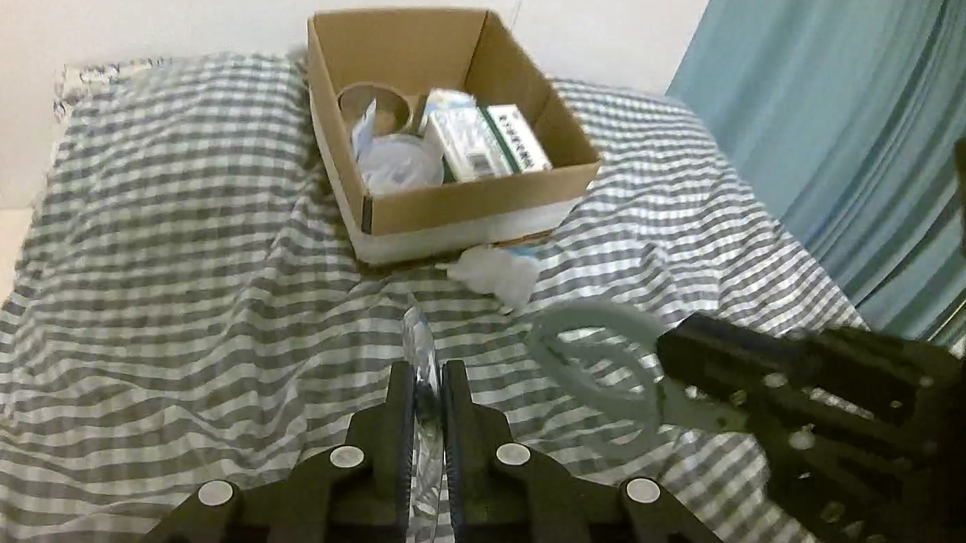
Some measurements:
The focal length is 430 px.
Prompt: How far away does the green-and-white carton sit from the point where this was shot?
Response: 29.9 centimeters, roughly.

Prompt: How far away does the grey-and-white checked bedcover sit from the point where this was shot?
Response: 27.2 centimeters, roughly.

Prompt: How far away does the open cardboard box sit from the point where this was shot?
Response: 27.8 centimeters, roughly.

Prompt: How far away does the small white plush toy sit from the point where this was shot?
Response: 31.0 centimeters, roughly.

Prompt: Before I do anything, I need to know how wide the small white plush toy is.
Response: About 3.9 centimeters across.

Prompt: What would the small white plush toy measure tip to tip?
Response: Probably 6.0 centimeters.

